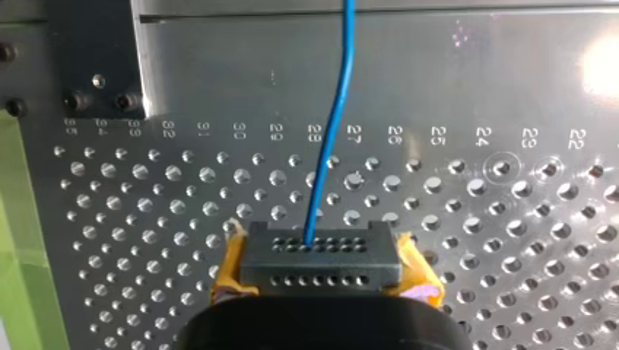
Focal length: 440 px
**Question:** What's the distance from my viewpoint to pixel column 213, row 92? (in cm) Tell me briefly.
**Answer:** Looks like 22.5 cm.

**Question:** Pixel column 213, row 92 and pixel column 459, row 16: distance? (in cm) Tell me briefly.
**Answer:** About 12.2 cm, straight-line.

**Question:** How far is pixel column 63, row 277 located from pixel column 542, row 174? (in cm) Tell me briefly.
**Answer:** 28.6 cm

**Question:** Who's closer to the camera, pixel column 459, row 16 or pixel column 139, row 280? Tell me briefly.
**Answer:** Pixel column 459, row 16 is the nearer one.

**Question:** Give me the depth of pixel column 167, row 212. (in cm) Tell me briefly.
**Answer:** Roughly 25.3 cm.

